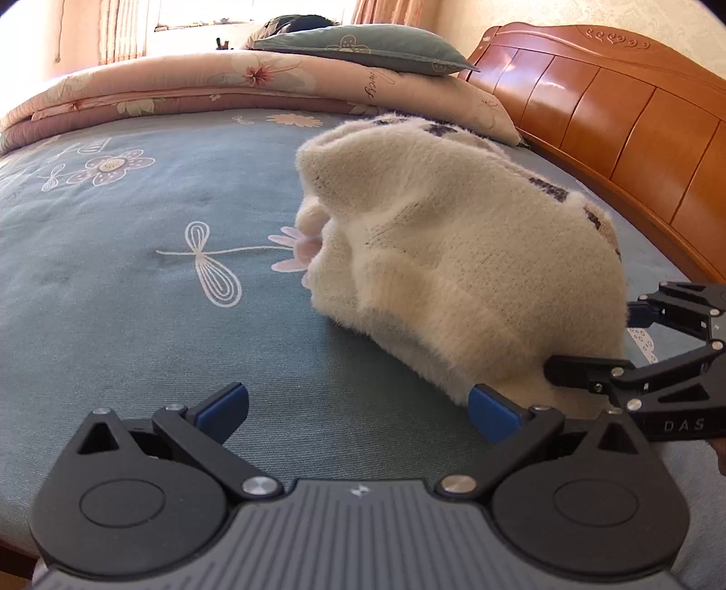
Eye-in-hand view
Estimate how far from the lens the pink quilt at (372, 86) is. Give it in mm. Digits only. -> 844
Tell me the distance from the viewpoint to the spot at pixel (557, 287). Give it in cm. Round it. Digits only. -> 15
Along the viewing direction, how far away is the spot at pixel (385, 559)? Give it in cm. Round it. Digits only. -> 4
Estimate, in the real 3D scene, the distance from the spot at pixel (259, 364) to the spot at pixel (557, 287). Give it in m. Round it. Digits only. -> 0.19
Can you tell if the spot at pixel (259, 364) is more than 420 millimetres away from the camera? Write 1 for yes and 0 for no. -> 0
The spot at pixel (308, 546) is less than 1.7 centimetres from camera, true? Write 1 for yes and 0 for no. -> 0
